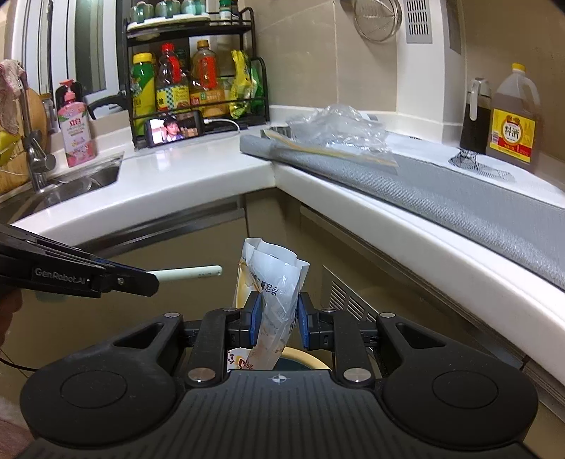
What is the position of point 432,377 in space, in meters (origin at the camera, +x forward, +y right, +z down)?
(0.050, 0.037, 0.035)

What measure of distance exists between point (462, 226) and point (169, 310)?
431 millimetres

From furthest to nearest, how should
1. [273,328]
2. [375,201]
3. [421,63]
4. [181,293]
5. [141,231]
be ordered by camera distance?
[421,63] → [181,293] → [141,231] → [375,201] → [273,328]

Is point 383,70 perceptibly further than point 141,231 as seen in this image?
Yes

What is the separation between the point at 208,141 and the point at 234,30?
0.460 meters

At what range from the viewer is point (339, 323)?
0.287ft

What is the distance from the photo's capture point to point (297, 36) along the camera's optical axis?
54.5 cm

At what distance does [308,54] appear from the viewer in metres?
0.544

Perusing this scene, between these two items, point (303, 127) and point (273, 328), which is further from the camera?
point (303, 127)

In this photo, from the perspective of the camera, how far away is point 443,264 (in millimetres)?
180

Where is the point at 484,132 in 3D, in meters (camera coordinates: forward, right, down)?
(0.467, 0.502, -0.256)

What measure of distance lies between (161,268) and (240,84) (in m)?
0.580

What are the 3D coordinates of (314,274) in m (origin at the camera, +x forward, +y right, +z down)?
(0.422, 0.055, 0.061)

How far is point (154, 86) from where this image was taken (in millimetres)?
584

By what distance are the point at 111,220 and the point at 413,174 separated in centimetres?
38.3

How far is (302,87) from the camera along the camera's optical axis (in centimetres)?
61.4

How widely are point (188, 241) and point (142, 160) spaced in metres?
0.267

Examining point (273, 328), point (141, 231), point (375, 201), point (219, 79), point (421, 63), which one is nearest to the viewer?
point (273, 328)

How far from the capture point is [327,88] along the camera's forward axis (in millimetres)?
541

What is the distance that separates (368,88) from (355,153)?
0.378m

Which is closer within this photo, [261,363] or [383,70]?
[261,363]

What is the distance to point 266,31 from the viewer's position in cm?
63.6

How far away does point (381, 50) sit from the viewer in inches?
20.36
